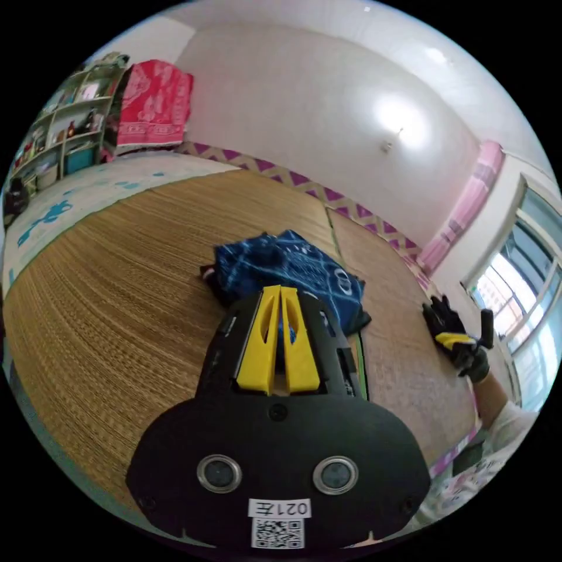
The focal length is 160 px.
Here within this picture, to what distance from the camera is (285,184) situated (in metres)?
1.543

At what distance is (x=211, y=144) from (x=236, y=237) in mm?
1725

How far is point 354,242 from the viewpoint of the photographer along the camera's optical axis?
3.351 feet

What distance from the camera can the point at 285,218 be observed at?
0.800 m

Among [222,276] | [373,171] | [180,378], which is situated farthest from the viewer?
[373,171]

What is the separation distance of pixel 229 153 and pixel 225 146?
9.9cm

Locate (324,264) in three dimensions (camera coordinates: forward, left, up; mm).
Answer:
(415, -101, 54)

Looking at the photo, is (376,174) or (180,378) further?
(376,174)

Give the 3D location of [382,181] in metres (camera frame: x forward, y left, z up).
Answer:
(1.351, -1.036, 1.106)

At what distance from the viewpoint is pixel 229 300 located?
270 mm

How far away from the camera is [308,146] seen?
1275 mm

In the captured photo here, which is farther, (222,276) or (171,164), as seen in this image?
(171,164)

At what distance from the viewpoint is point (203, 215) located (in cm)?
52.2

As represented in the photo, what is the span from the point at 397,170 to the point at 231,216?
179.2 centimetres

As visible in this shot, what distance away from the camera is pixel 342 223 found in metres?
1.262

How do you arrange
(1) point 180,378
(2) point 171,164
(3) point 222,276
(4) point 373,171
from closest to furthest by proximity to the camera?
(1) point 180,378
(3) point 222,276
(2) point 171,164
(4) point 373,171

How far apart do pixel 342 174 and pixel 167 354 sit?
1893 millimetres

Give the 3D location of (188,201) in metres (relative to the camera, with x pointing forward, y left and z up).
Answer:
(0.562, 0.399, 0.351)

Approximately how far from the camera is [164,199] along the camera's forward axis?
51.0 cm

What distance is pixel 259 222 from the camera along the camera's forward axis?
2.138 ft

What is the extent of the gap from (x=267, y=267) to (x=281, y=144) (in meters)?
1.693

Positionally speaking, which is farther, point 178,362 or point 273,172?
point 273,172

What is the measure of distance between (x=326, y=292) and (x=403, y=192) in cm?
189.9
